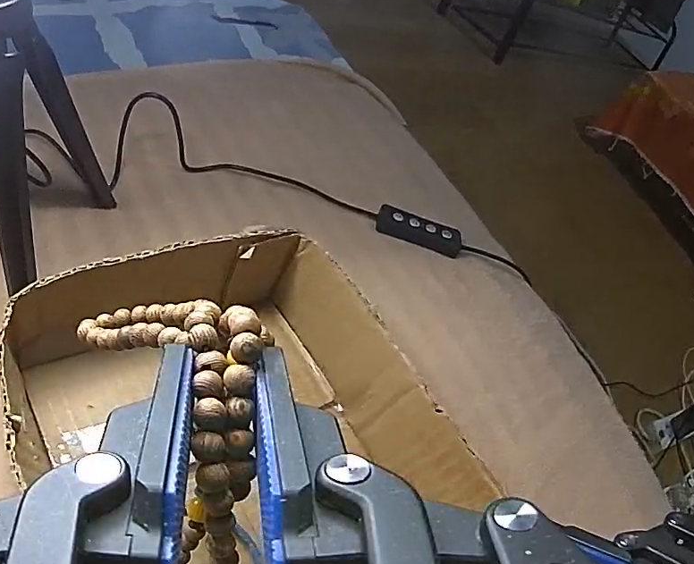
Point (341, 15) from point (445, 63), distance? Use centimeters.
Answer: 34.4 cm
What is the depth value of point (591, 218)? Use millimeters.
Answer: 1290 mm
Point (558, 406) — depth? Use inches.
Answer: 15.0 in
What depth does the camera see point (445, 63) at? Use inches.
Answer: 60.5 in
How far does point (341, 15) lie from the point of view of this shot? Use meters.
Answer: 1.514 m
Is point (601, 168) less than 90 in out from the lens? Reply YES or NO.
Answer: YES
